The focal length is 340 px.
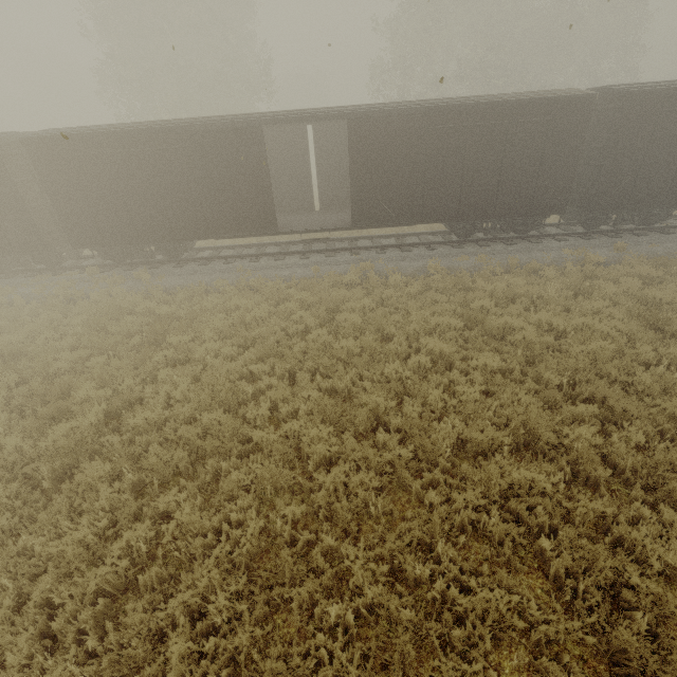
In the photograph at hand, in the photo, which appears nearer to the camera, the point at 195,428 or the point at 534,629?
the point at 534,629

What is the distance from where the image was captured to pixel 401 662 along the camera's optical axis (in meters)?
3.57

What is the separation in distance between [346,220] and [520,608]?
12480 millimetres

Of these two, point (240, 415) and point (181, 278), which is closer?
point (240, 415)

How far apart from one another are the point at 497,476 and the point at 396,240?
464 inches

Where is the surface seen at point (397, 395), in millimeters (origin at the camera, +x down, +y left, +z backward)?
(1176, -1219, -7031)

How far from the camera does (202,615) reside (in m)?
4.17

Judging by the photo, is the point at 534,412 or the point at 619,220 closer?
the point at 534,412

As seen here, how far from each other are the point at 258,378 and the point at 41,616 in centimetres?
476

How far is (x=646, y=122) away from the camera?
1112 cm

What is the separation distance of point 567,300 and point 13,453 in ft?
43.9

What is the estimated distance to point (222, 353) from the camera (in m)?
8.80

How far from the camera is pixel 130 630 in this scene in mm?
3852

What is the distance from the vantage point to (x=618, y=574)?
158 inches

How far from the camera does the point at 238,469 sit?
19.1ft

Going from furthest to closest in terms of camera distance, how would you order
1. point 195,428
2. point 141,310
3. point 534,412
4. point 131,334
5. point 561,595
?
point 141,310, point 131,334, point 195,428, point 534,412, point 561,595

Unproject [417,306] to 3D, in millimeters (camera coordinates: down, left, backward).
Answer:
(-980, -2394, -10281)

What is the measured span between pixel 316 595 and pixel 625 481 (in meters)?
4.97

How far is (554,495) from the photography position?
16.2ft

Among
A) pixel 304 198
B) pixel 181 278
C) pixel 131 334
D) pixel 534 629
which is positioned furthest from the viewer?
pixel 304 198
